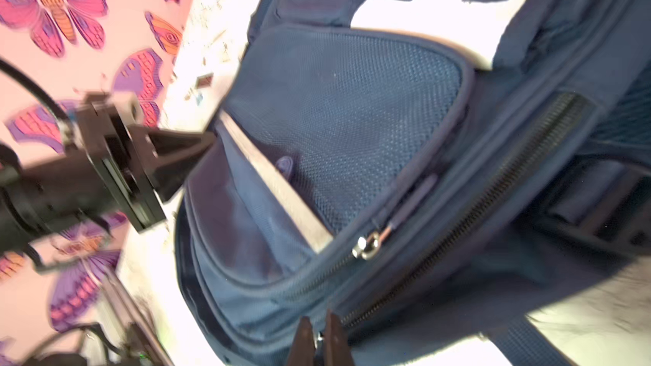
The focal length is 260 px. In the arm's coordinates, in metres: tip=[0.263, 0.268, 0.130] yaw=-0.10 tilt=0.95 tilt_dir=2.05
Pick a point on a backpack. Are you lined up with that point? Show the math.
Backpack: at (378, 167)
Where the gripper would land if lowered vertically: (352, 322)
Gap right in the picture ≈ 0.020 m
Gap up in the picture ≈ 0.060 m
Picture right, in the arm's axes = (cos(yaw), sin(yaw)) = (cos(-0.10), sin(-0.10)) = (0.995, -0.100)
Picture up, in the arm's axes = (-sin(yaw), cos(yaw)) = (0.100, 0.995)
Move = gap right × picture right + gap up × picture up = 0.020 × (0.995, -0.100) + 0.060 × (0.100, 0.995) = (0.026, 0.058) m
New position = tip + move = (0.263, 0.268) + (0.026, 0.058) = (0.289, 0.326) m
Distance to move = √(0.026² + 0.058²) = 0.064 m
Lined up (within 0.02 m)? 0.064 ≥ 0.02, so no
